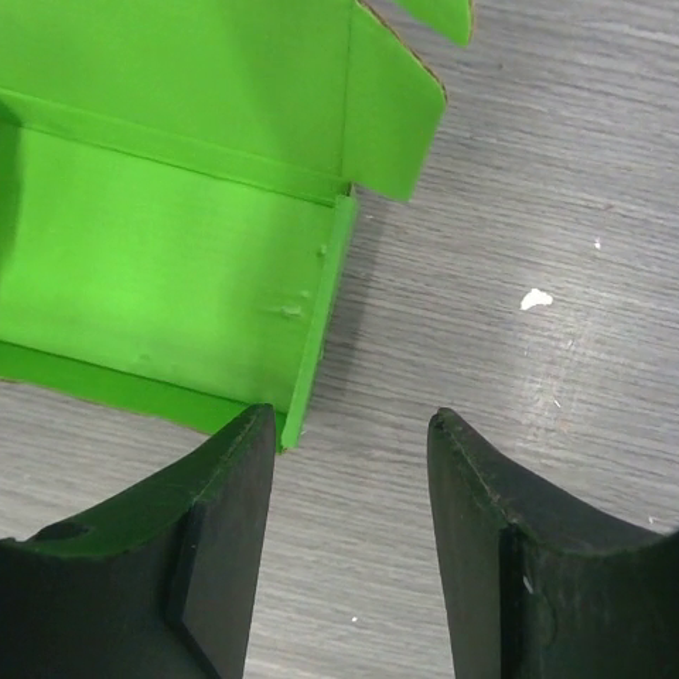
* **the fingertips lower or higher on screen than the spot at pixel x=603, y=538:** higher
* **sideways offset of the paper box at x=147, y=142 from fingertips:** 0.062 m left
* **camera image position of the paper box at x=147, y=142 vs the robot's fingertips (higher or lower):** higher
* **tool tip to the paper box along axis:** 0.088 m
